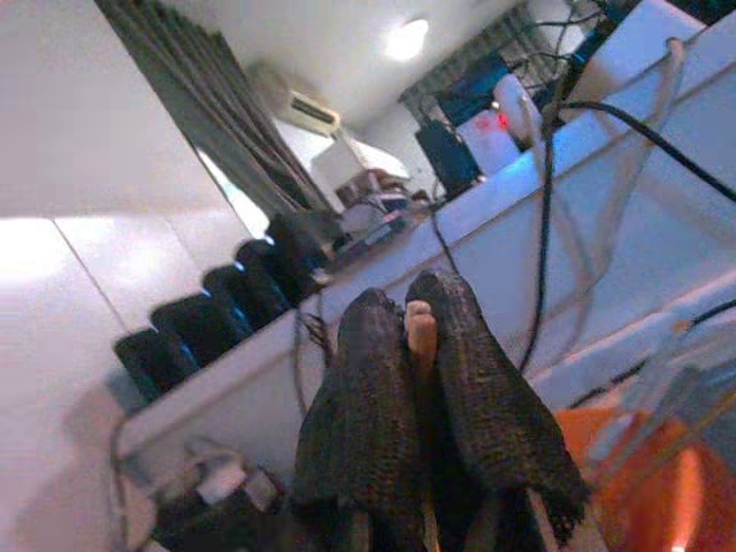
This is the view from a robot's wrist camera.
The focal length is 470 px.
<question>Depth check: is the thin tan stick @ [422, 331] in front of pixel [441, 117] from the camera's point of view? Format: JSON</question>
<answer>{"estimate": true}</answer>
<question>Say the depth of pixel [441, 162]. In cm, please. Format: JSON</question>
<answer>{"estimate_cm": 51}</answer>
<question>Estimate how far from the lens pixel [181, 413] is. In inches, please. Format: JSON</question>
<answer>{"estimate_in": 23}</answer>
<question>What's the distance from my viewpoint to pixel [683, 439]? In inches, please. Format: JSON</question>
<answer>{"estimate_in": 10}</answer>
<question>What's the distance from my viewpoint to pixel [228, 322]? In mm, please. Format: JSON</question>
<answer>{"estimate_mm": 610}</answer>
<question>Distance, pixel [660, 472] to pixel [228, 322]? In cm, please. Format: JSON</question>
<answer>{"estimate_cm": 50}</answer>
